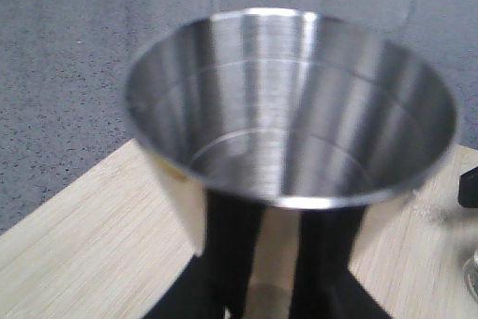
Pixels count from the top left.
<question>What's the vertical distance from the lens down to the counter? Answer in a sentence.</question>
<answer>It's 0.202 metres up.</answer>
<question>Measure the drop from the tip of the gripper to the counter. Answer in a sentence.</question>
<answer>I'd estimate 0.109 metres.</answer>
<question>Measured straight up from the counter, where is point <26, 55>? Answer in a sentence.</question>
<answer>It's 0.000 metres up.</answer>
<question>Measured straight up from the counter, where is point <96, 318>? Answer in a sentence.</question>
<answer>Its height is 0.018 metres.</answer>
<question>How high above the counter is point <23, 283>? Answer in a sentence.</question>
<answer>Its height is 0.019 metres.</answer>
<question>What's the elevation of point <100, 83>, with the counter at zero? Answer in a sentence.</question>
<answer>It's 0.000 metres up.</answer>
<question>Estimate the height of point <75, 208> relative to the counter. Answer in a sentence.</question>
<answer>It's 0.019 metres up.</answer>
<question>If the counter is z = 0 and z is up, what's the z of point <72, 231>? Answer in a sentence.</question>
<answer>Its height is 0.019 metres.</answer>
